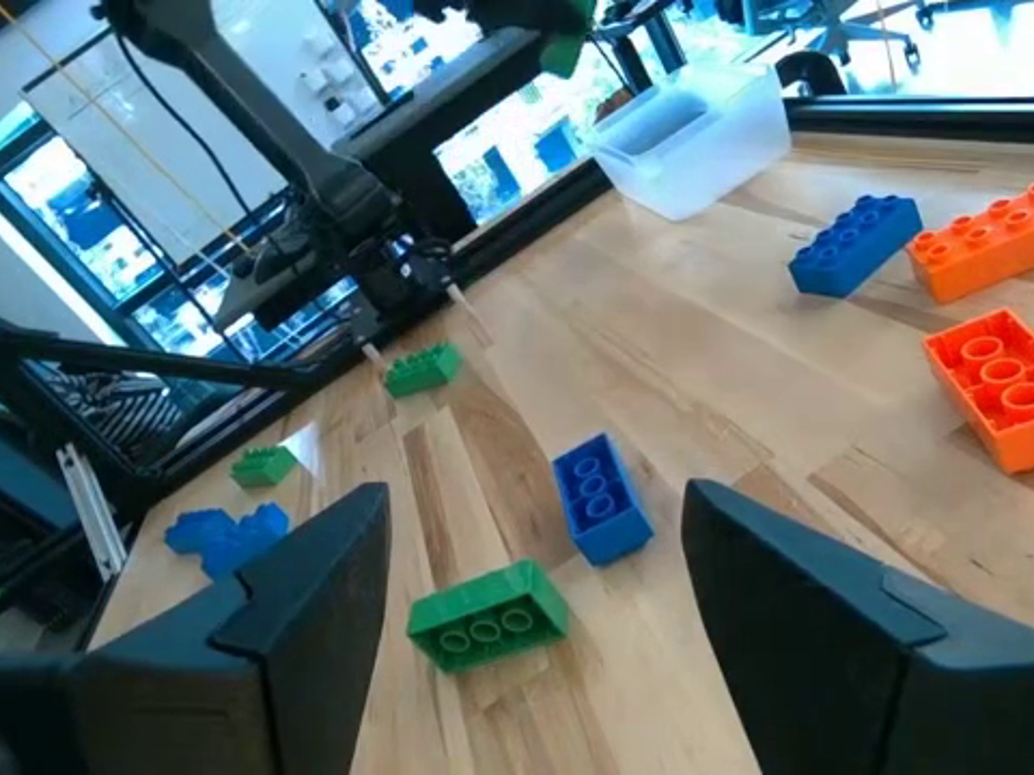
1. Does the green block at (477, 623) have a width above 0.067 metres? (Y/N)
N
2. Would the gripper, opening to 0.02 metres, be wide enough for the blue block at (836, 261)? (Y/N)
N
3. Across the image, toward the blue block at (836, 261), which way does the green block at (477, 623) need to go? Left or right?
Right
